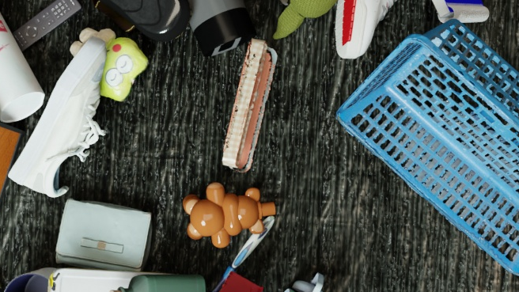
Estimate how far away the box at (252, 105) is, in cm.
103.6
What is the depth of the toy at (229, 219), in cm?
104.8
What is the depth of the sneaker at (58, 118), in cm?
102.3
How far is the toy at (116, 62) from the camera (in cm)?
105.0
